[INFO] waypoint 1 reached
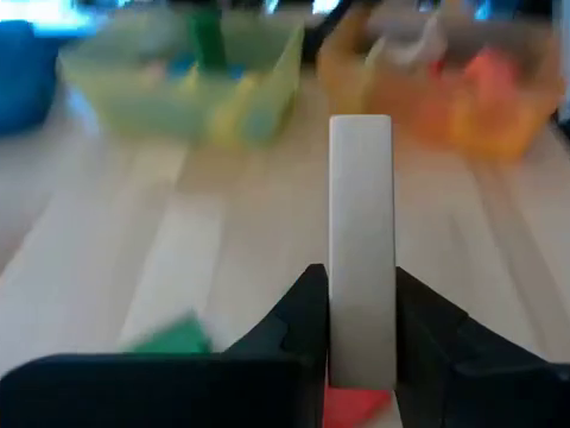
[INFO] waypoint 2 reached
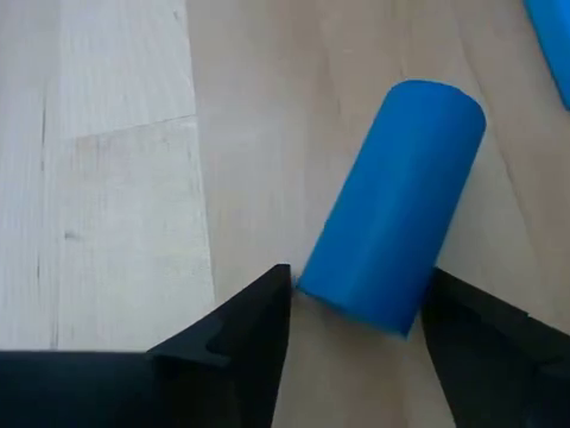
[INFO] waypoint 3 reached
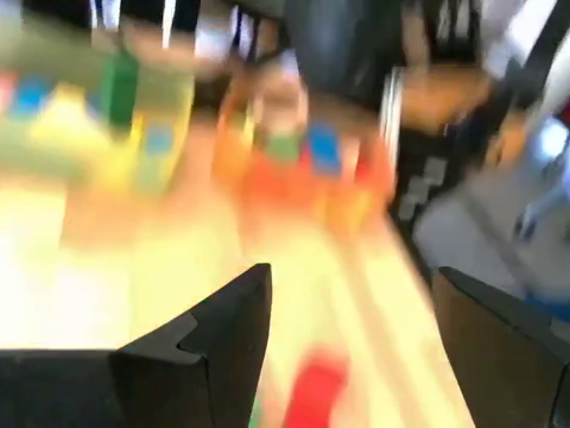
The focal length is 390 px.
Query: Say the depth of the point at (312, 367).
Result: 26.3 centimetres
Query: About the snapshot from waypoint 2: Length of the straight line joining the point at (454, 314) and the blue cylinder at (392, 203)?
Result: 2.7 centimetres
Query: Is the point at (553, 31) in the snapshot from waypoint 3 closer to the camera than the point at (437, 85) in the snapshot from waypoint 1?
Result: nope
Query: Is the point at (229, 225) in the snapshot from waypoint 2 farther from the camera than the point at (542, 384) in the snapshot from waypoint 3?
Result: yep
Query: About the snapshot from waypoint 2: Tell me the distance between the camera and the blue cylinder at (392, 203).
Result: 8.6 centimetres
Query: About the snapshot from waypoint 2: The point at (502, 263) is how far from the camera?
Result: 10.3 centimetres
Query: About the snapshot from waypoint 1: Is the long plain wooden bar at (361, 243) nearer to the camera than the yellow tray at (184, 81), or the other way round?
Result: the long plain wooden bar
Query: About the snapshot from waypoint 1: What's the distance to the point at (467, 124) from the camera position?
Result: 29.7 centimetres
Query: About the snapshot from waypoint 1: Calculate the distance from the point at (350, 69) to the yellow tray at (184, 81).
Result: 12.9 centimetres
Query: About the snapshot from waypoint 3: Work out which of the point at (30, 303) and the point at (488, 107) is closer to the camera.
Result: the point at (30, 303)
